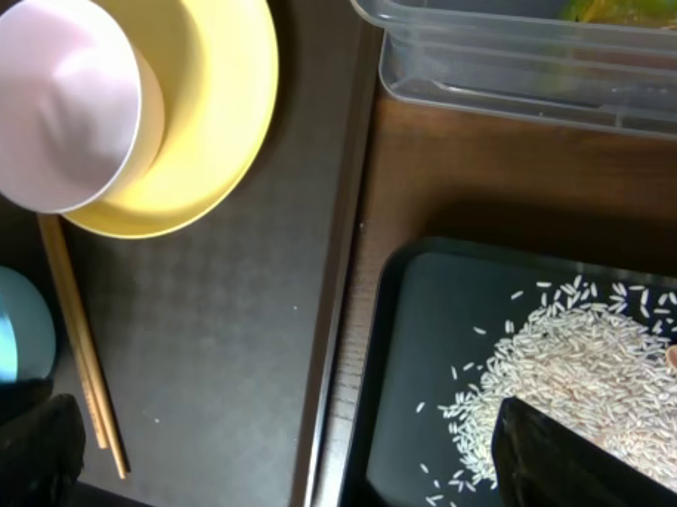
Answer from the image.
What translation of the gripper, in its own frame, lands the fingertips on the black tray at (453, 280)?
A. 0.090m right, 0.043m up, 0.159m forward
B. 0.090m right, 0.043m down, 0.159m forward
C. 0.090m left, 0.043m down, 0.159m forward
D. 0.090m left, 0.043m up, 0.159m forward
B.
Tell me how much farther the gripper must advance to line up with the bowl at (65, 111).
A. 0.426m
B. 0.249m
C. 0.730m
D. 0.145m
B.
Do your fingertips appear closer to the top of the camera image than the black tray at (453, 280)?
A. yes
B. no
B.
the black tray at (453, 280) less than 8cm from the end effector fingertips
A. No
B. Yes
A.
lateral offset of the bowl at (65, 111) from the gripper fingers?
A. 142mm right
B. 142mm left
B.
